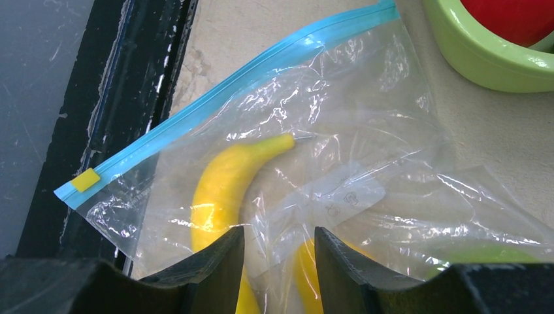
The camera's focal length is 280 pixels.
what's the side-to-side gap from the fingers to the yellow banana @ 229,173
No need to be exact. Don't use digits.

four centimetres left

What's the distance from my viewpoint to the yellow banana @ 229,173? No need to be exact. Don't use digits.

twenty-one centimetres

